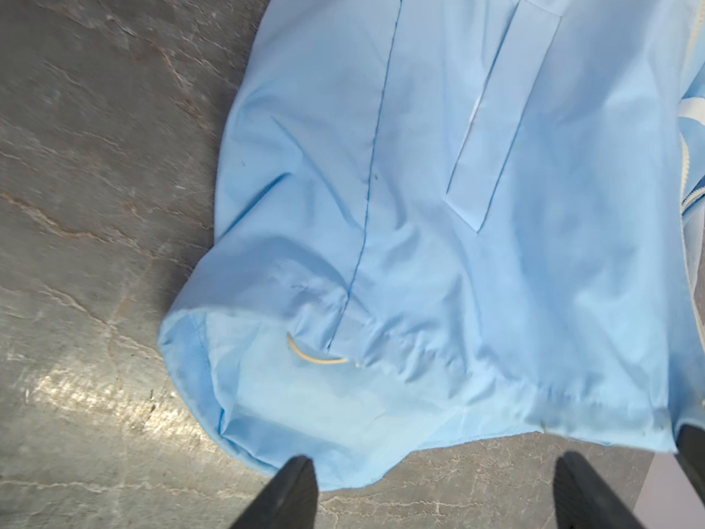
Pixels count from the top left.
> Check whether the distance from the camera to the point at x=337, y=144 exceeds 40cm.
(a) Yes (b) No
(b) No
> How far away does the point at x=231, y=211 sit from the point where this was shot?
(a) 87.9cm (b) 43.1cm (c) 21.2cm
(c) 21.2cm
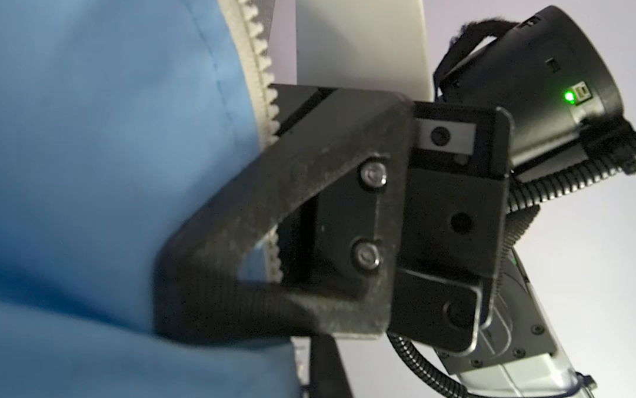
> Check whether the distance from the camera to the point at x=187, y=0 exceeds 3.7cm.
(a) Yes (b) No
(a) Yes
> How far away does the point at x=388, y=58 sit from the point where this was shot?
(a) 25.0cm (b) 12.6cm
(b) 12.6cm
